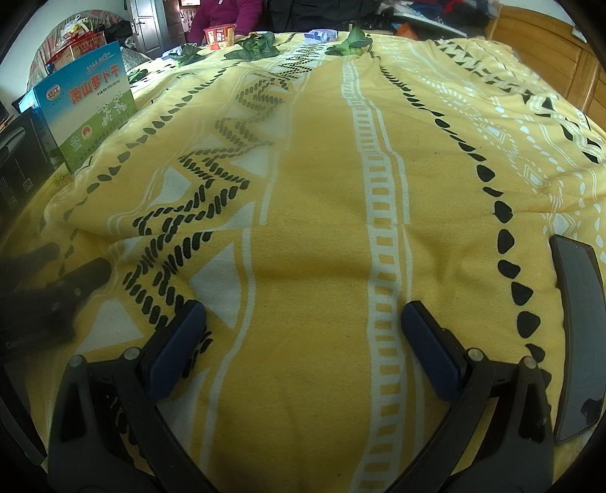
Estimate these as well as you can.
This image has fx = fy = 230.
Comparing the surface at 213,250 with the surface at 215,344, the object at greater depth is the surface at 213,250.
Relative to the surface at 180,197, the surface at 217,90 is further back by 13.6 centimetres.
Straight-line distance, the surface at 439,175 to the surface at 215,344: 16.1 centimetres.
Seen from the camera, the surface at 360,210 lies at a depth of 12.4 centimetres.
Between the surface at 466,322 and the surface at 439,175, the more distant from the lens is the surface at 439,175.
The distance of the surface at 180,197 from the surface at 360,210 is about 11.3 centimetres.
